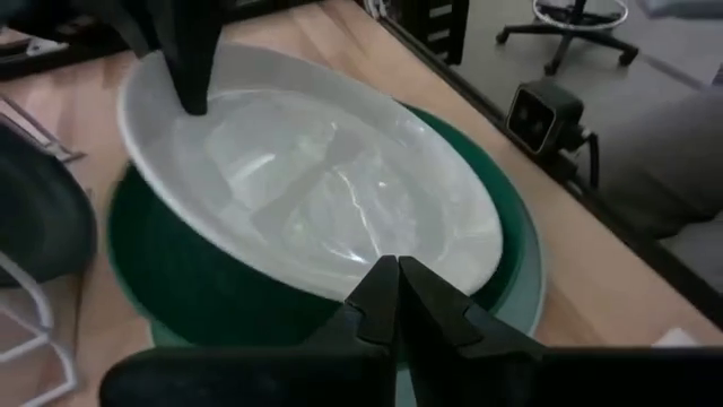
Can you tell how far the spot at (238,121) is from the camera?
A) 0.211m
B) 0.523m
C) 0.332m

A)

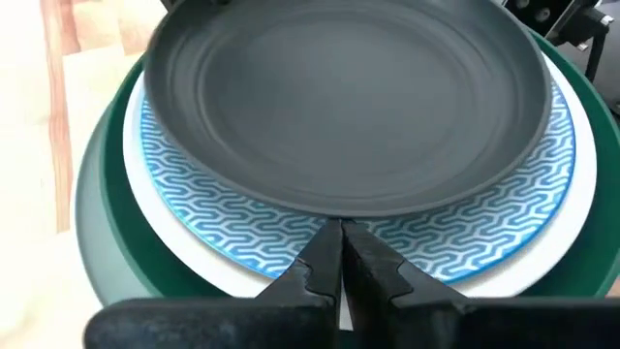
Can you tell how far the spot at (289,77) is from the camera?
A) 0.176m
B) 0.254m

A)

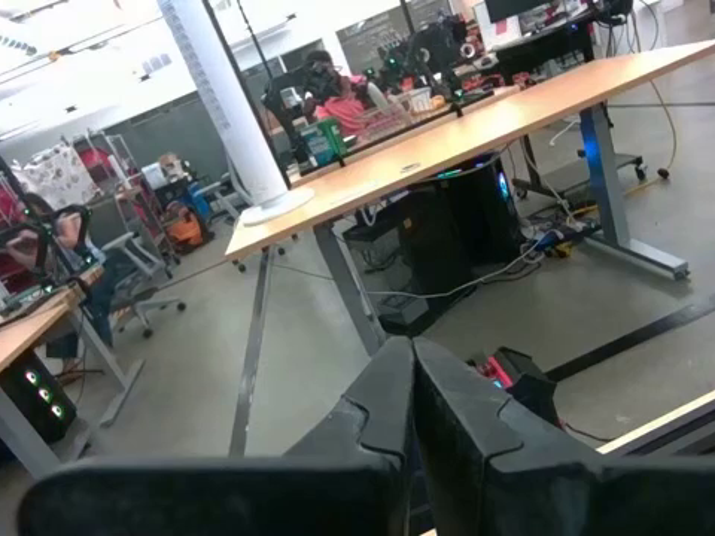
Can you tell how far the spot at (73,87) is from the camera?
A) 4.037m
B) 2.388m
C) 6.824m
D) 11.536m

A)

